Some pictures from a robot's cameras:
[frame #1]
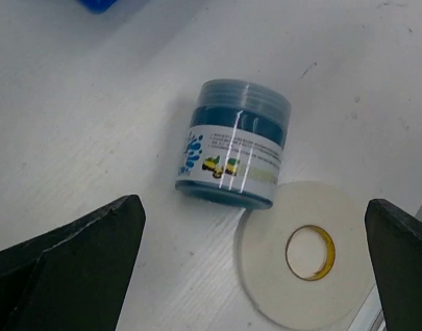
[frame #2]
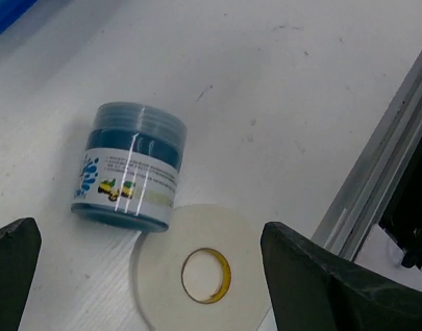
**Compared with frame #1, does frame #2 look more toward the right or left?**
right

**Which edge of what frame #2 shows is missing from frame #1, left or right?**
right

